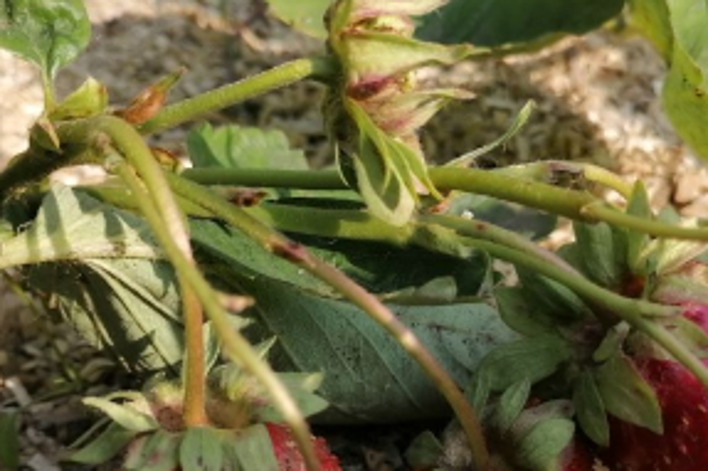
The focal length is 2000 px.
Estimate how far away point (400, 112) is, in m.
0.221
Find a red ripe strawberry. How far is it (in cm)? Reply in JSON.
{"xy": [706, 430], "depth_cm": 23.2}
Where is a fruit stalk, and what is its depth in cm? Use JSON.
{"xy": [499, 191], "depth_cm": 23.0}
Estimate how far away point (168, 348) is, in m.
0.252
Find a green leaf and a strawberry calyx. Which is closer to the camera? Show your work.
Green leaf: pixel (373, 351), depth ≈ 25.1 cm
Strawberry calyx: pixel (196, 445), depth ≈ 21.9 cm
Compare the depths: 21.9 < 25.1
Closer to the camera: strawberry calyx
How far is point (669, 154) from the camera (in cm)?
31.6
